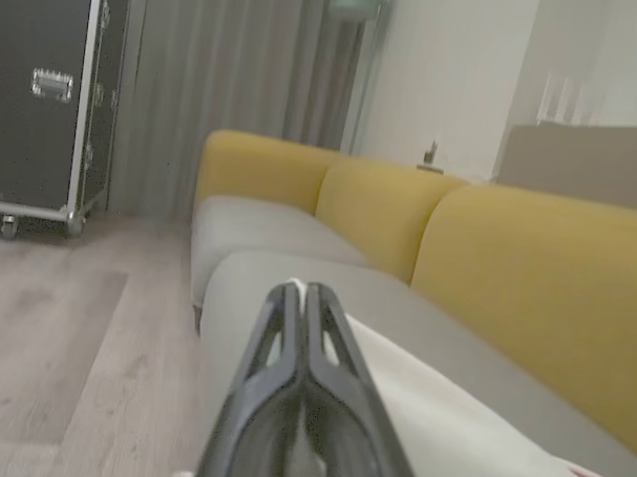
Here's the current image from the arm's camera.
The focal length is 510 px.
Along the camera's viewing axis, the spot at pixel (383, 240) is 178 centimetres out.
The distance from the camera to the spot at pixel (503, 399) is 76 centimetres.
The distance from the camera to the spot at pixel (150, 263) comes out to 229 centimetres.
The estimated depth of the spot at pixel (318, 5) from the camera is 341 centimetres.
Comparing the spot at pixel (339, 156) with the spot at pixel (579, 94), the nearer to the camera is the spot at pixel (579, 94).
Straight-line distance, the spot at pixel (383, 240) to the spot at pixel (579, 94): 81 centimetres.
The depth of the spot at pixel (422, 129) is 242 centimetres.
The actual distance between the spot at pixel (503, 399) and the spot at pixel (422, 129) is close to 182 centimetres.
